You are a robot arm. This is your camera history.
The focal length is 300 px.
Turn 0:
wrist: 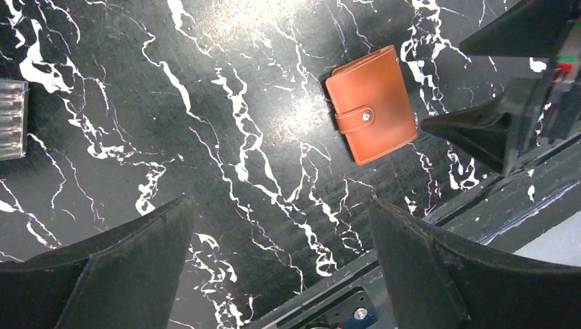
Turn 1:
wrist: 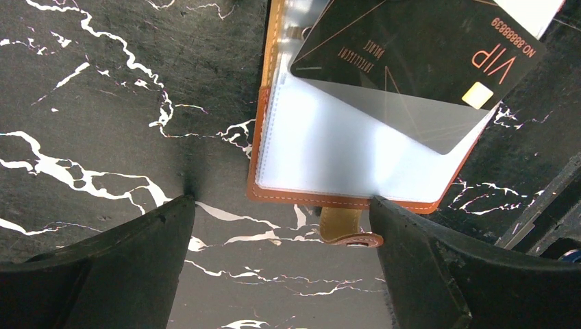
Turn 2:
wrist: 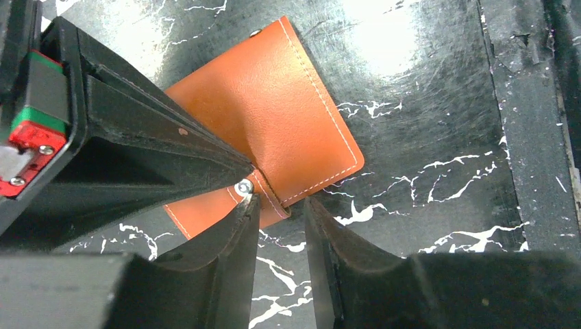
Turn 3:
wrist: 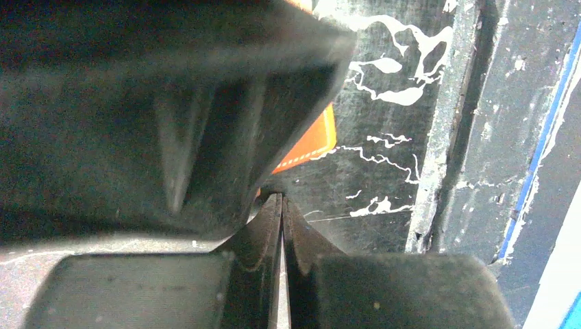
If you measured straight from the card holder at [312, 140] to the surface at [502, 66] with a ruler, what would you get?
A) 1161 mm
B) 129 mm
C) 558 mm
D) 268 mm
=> B) 129 mm
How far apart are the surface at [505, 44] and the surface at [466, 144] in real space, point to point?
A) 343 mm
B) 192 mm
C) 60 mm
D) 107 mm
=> C) 60 mm
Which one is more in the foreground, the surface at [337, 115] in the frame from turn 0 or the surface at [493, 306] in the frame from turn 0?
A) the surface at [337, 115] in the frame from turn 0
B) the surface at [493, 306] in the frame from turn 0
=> B) the surface at [493, 306] in the frame from turn 0
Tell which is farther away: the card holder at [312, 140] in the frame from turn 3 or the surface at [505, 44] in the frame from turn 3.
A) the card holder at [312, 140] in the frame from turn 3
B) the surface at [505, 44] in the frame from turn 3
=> B) the surface at [505, 44] in the frame from turn 3
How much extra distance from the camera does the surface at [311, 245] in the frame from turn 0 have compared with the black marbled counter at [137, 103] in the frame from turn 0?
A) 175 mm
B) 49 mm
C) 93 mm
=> C) 93 mm
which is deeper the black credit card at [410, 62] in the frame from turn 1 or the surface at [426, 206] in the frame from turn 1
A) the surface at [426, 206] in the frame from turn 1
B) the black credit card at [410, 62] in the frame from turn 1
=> A) the surface at [426, 206] in the frame from turn 1
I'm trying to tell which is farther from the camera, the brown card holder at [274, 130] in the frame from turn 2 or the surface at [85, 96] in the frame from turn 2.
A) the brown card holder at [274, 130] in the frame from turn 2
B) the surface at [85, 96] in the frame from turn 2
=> A) the brown card holder at [274, 130] in the frame from turn 2
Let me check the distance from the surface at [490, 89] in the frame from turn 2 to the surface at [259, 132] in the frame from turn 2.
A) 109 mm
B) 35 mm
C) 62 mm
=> A) 109 mm
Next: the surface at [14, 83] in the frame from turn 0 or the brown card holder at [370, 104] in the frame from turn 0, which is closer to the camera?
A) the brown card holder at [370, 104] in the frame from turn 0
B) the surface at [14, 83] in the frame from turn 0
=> B) the surface at [14, 83] in the frame from turn 0
